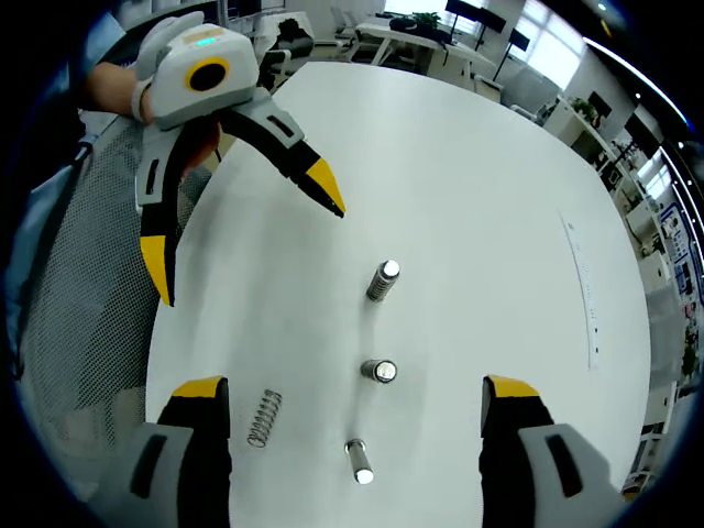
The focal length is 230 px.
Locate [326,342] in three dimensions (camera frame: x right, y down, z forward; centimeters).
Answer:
(-2.6, 5.9, 19.1)

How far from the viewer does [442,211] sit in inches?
10.22

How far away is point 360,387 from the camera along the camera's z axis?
0.179m

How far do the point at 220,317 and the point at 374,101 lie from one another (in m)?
0.434

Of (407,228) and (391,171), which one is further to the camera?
(391,171)

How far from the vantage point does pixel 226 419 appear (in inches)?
2.96

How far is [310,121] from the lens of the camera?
1.014 ft

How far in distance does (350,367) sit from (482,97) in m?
0.782

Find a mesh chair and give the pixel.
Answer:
[77, 331]

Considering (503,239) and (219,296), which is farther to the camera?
(503,239)

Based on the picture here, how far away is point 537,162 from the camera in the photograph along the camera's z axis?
1.200 feet

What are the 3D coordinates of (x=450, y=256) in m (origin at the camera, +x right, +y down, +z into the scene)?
(0.101, -0.017, 0.236)

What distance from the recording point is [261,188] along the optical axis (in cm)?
24.7

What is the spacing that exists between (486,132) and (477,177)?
19.0 centimetres

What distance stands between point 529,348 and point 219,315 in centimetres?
33.1

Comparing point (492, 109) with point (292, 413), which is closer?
point (292, 413)

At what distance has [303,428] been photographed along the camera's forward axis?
6.29 inches

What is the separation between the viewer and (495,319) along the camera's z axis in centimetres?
21.4
